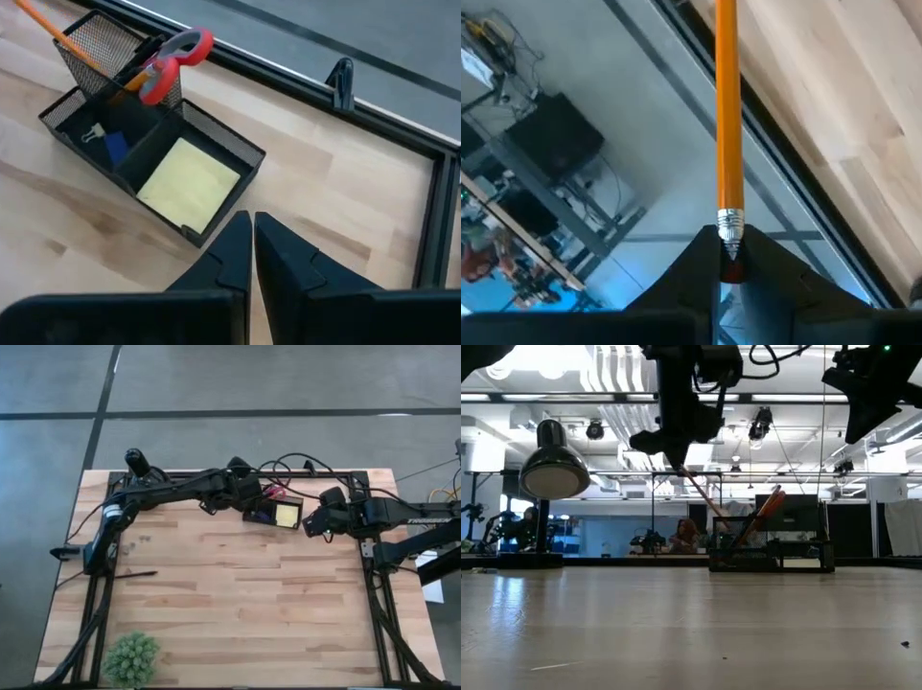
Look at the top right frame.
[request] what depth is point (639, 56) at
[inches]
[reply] It's 67.7 in away.
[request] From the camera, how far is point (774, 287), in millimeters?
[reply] 65 mm.
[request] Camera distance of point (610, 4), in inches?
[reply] 62.9 in or so.
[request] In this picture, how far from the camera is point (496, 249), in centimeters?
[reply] That's 279.8 cm.
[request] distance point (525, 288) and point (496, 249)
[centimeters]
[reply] They're about 40.8 cm apart.
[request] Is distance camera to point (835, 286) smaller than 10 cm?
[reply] Yes
